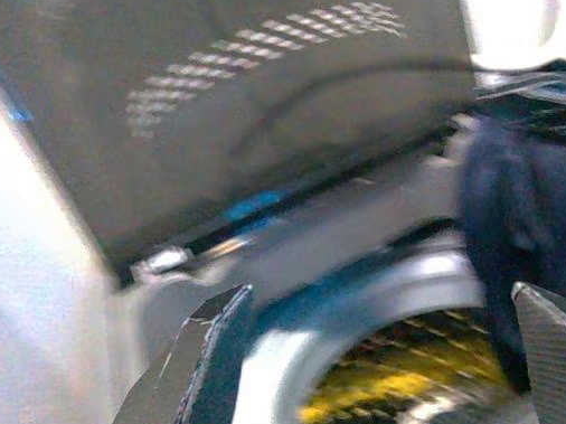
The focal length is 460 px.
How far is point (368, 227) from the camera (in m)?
0.491
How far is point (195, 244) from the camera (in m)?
0.427
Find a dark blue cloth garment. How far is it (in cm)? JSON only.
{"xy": [529, 190], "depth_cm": 44.4}
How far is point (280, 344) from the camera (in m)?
0.486
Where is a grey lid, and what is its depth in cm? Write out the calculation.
Pixel: (179, 97)
Endpoints: (28, 125), (437, 125)
Span in the image = 437 - 28 = 409 px
Real span ≈ 38.8 cm
Depth = focal length × real span / span in the image = 460 × 38.8 / 409 = 43.6 cm
